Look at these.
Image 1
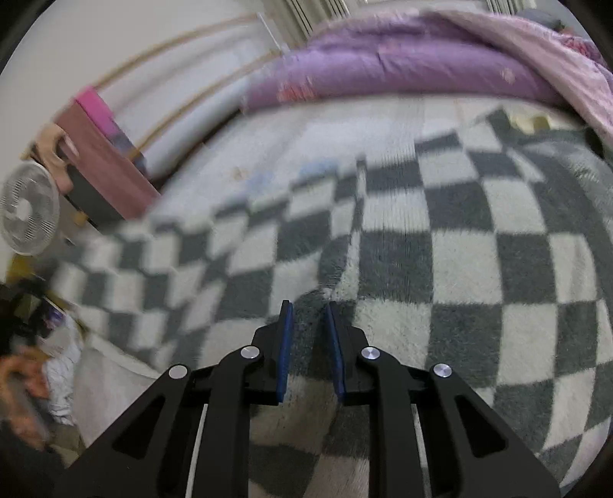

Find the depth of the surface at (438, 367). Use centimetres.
6.4
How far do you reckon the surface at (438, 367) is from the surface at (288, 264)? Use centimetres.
11.5
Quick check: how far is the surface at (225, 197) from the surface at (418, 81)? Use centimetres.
42.0
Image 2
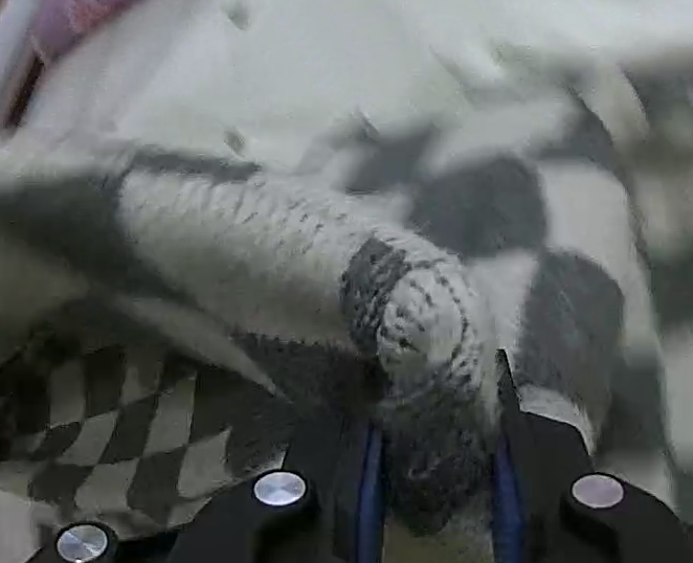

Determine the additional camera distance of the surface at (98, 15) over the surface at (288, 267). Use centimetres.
82.4
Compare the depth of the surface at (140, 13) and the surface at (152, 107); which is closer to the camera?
surface at (152, 107)
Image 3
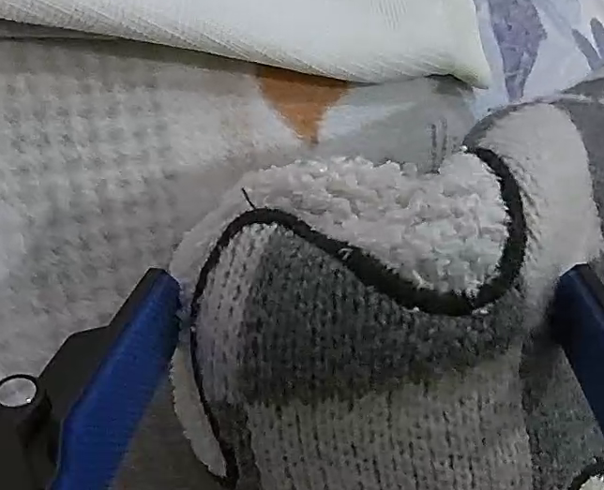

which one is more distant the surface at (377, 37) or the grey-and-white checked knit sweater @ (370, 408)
surface at (377, 37)
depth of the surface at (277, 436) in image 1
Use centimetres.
9.2
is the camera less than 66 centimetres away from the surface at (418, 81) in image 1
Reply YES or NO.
YES.
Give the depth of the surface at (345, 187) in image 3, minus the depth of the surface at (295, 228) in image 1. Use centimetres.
-9.1
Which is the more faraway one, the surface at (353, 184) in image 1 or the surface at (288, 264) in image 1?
surface at (353, 184) in image 1
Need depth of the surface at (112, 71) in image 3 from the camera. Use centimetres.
16.0
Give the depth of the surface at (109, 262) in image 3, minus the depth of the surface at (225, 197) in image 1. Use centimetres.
-19.8
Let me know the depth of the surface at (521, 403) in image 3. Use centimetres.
9.5
